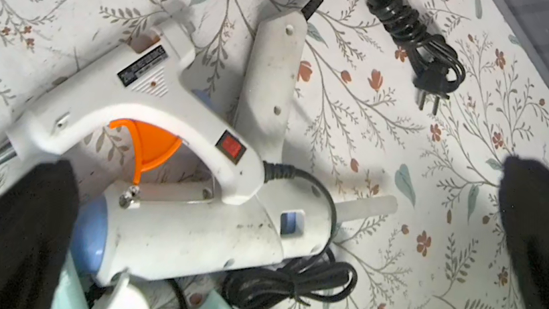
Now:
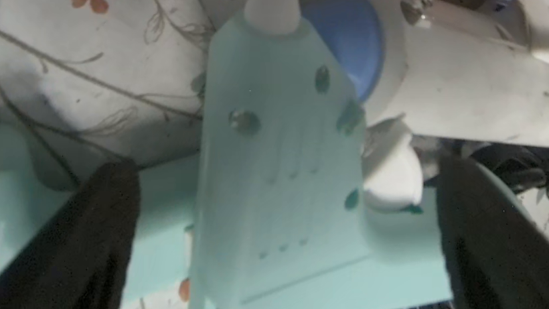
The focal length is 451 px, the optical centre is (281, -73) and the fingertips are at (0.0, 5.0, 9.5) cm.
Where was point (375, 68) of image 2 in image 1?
[103, 242]
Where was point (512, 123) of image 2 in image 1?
[217, 253]
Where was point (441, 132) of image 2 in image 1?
[167, 274]
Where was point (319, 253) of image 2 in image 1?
out of view
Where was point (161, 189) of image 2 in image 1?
out of view
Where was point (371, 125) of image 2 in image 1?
[108, 280]
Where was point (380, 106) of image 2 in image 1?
[108, 266]
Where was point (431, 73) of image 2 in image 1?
[139, 235]
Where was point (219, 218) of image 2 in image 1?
out of view
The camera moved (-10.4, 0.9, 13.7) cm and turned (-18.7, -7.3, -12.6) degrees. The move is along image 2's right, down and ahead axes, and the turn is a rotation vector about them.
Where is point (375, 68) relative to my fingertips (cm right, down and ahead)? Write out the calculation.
In image 1: (103, 242)
Lens distortion: small
With the camera's turn undone = (103, 242) rotated by (18.7, 7.3, 12.6) degrees = (147, 20)
Shift in x = 147 - 375 = -228 px
Pixels from centre = 147 - 281 = -134 px
Depth = (focal length × move right - pixels from centre × move ahead) / shift = (451 × (-10.4) - (-134) × 13.7) / (-228) = (-4690.4 - (-1835.8)) / (-228) = -2854.6 / (-228) = 12.5 cm
Right of the camera ≈ 2.6 cm
Down from the camera ≈ 3.6 cm
Offset = (right, down, depth) - fingertips = (2.6, 3.6, 12.5) - (0.0, 5.0, 9.5) = (2.6, -1.4, 3.0) cm
If I closed now, would that point be between the fingertips? no
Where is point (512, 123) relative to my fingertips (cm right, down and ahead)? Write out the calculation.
In image 1: (217, 253)
Lens distortion: small
With the camera's turn undone = (217, 253) rotated by (18.7, 7.3, 12.6) degrees = (236, 52)
Shift in x = 236 - 512 = -276 px
Pixels from centre = 236 - 281 = -45 px
Depth = (focal length × move right - pixels from centre × move ahead) / shift = (451 × (-10.4) - (-45) × 13.7) / (-276) = (-4690.4 - (-616.5)) / (-276) = -4073.9 / (-276) = 14.8 cm
Right of the camera ≈ 7.6 cm
Down from the camera ≈ 6.0 cm
Offset = (right, down, depth) - fingertips = (7.6, 6.0, 14.8) - (0.0, 5.0, 9.5) = (7.6, 1.0, 5.3) cm
If I closed now, would that point be between the fingertips? no
